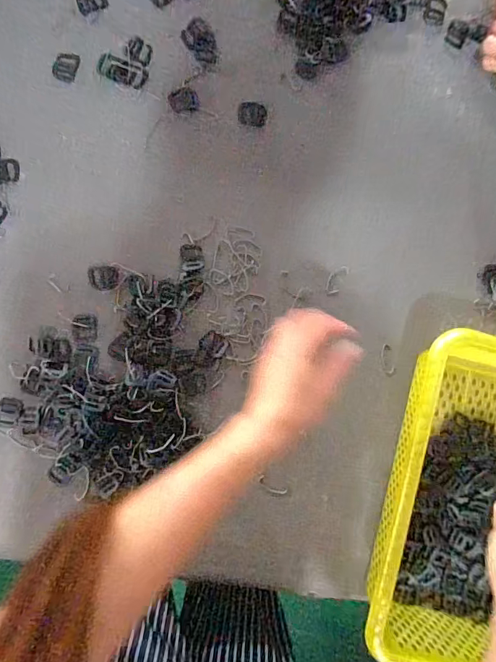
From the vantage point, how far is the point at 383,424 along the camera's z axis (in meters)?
0.524

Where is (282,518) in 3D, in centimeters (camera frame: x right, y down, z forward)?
(4.3, 22.8, 51.8)

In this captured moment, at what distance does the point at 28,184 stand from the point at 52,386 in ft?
0.766

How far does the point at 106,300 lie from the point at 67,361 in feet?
0.266

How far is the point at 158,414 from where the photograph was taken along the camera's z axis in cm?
49.3

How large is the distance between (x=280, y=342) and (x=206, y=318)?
15.2 centimetres

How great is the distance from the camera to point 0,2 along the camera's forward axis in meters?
0.485

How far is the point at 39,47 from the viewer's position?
0.488 metres

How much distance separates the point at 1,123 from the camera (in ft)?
1.585

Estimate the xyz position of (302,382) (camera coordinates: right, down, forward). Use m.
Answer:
(0.046, 0.043, 0.359)

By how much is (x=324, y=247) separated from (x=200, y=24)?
0.300 metres

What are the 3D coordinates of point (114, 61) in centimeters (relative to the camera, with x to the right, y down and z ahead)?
(-15.6, -31.4, 49.6)

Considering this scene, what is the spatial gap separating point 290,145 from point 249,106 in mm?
67

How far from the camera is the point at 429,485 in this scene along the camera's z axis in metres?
0.518

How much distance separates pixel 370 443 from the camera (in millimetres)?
525

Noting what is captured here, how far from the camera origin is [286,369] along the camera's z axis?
1.184ft

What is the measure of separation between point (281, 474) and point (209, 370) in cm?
15.4

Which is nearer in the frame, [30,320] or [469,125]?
[30,320]

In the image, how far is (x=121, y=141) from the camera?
49.8 centimetres
